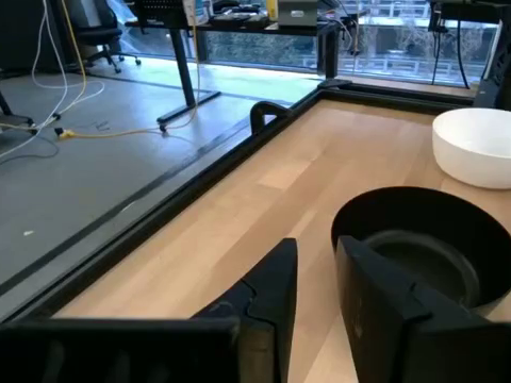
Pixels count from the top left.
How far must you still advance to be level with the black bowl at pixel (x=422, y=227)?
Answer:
24.0 cm
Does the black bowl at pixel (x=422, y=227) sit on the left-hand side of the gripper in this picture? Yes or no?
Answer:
No
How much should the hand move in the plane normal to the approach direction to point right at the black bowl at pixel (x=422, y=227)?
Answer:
Right 13.5 cm; down 10.4 cm
